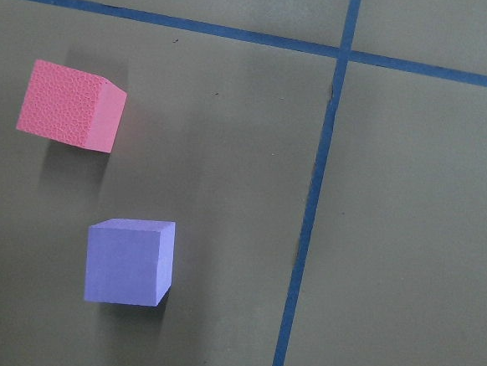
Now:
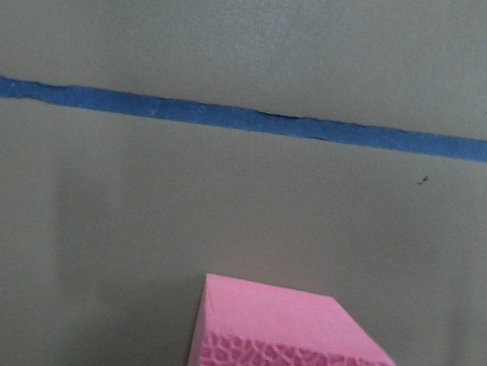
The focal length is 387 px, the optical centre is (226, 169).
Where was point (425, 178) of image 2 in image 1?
[177, 40]
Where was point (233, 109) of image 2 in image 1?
[89, 2]
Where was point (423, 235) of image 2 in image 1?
[174, 68]
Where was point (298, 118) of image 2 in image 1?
[119, 8]
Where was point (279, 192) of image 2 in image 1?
[107, 42]
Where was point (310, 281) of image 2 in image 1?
[117, 86]
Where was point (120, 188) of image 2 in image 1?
[35, 36]
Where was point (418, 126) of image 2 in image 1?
[176, 15]
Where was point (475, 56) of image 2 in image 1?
out of view
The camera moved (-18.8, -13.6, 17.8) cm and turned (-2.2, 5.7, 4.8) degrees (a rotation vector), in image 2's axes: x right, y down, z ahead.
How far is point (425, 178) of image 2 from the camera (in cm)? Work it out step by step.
In image 1: (177, 40)
Lens distortion: small
Corrected for the turn = (177, 40) rotated by (2.2, -5.7, -4.8) degrees = (125, 27)
Shift in x = 125 - 425 = -300 px
Pixels from centre = 125 - 226 = -101 px
Depth = (focal length * move right - pixels from centre * move ahead) / shift = (387 * (-18.8) - (-101) * 17.8) / (-300) = (-7275.6 - (-1797.8)) / (-300) = -5477.8 / (-300) = 18.3 cm
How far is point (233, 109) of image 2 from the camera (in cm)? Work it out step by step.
In image 1: (89, 2)
Lens distortion: small
Corrected for the turn = (89, 2) rotated by (2.2, -5.7, -4.8) degrees = (26, -9)
Shift in x = 26 - 233 = -207 px
Pixels from centre = 26 - 226 = -200 px
Depth = (focal length * move right - pixels from centre * move ahead) / shift = (387 * (-18.8) - (-200) * 17.8) / (-207) = (-7275.6 - (-3560)) / (-207) = -3715.6 / (-207) = 17.9 cm
